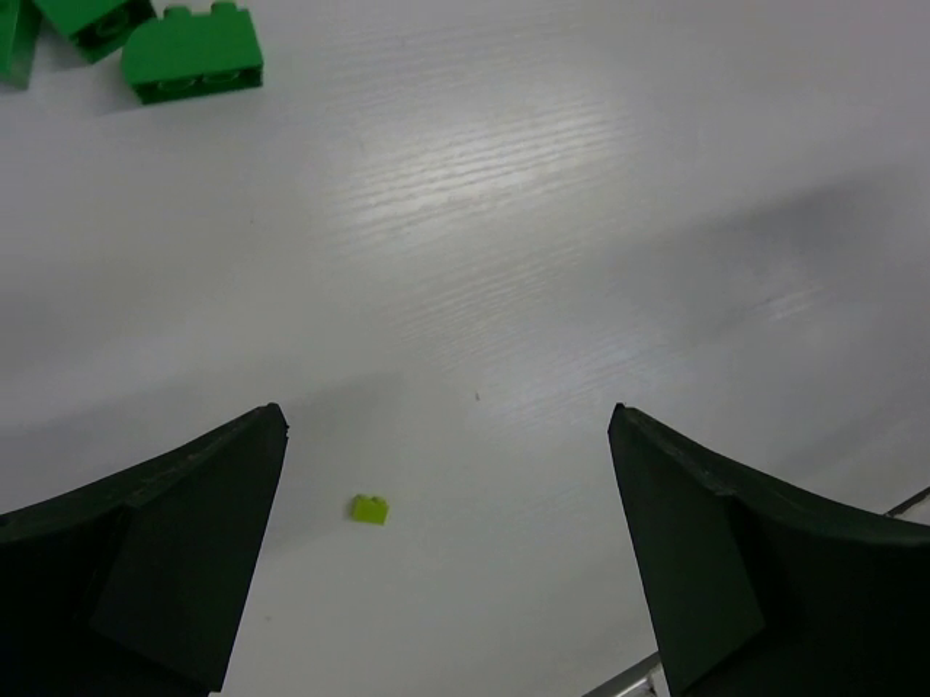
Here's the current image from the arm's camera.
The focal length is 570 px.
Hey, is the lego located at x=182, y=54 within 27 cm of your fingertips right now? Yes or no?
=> yes
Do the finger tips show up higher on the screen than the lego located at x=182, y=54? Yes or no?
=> no
